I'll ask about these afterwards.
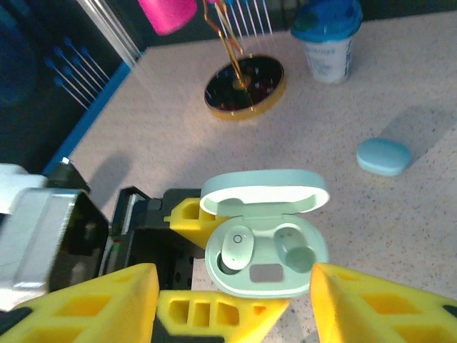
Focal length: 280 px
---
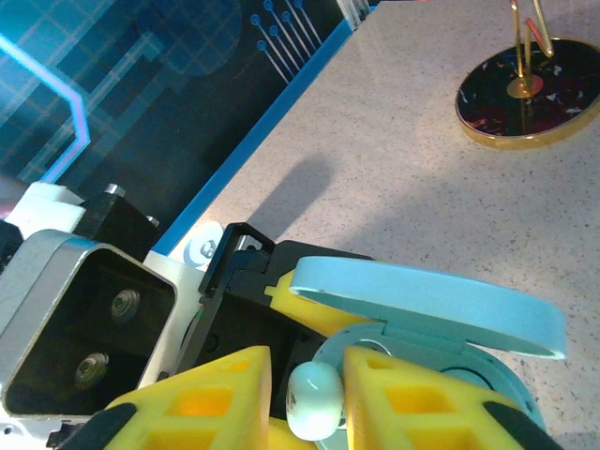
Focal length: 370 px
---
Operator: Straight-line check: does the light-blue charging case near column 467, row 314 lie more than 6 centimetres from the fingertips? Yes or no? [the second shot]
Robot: No.
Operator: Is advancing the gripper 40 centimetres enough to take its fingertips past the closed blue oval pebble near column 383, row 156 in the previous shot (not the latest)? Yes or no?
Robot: Yes.
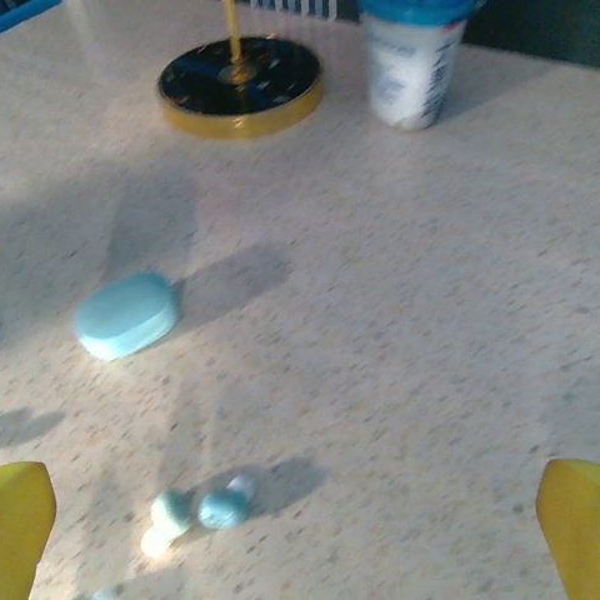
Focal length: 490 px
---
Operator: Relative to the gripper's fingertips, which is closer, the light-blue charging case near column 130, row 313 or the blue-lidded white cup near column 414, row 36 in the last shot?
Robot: The light-blue charging case.
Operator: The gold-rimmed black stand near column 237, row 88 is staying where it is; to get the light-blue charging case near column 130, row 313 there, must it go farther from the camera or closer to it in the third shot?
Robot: Farther.
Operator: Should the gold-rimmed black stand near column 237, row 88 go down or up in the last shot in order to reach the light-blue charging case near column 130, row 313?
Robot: Down.
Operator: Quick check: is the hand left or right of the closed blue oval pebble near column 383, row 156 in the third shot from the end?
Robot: Left.
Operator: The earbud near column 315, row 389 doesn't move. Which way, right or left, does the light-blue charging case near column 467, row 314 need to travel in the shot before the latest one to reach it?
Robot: Left.
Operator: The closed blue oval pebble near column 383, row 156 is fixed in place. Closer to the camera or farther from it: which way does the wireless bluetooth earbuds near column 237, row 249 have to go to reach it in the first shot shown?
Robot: Farther.
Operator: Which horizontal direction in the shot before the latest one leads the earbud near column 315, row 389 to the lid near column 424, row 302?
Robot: Right.
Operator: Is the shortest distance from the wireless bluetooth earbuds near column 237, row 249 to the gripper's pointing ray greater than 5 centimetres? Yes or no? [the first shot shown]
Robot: No.
